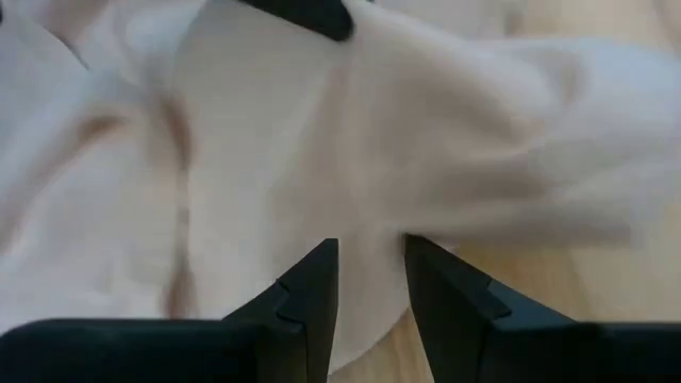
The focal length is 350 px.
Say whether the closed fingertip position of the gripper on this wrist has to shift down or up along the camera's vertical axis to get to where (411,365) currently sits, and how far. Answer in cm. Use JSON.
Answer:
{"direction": "down", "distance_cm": 4.5}

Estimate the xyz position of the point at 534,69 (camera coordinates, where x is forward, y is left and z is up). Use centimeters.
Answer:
(10.9, -6.1, 4.0)

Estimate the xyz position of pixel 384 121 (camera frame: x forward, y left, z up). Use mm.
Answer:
(120, -14, 26)

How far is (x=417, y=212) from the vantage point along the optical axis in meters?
0.114

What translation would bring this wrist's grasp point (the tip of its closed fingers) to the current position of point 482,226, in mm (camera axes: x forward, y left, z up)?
(2, -35, 9)

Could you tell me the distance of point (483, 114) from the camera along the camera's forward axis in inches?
4.21

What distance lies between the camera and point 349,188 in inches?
4.95

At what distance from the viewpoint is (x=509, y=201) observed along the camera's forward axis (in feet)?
0.352

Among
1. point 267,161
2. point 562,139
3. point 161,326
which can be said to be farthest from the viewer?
point 267,161

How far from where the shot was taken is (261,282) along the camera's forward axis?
13.6 centimetres

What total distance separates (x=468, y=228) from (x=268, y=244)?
7.5 centimetres

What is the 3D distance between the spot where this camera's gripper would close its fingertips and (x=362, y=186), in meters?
0.026

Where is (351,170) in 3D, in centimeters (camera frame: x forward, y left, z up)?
(12.6, -0.3, 0.9)

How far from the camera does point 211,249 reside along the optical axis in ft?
0.476

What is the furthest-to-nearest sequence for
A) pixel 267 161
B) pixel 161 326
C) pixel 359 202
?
pixel 267 161 → pixel 359 202 → pixel 161 326

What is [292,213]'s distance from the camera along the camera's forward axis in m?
0.135

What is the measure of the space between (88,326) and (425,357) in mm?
119

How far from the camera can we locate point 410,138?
4.57 inches

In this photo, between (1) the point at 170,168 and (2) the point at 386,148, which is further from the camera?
(1) the point at 170,168

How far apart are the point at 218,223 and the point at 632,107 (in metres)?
0.152

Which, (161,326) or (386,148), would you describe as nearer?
(161,326)

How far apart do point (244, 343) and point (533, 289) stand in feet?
0.393

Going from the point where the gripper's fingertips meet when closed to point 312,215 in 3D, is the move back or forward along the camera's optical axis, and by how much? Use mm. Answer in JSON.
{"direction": "forward", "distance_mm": 22}

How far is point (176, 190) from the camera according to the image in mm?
156
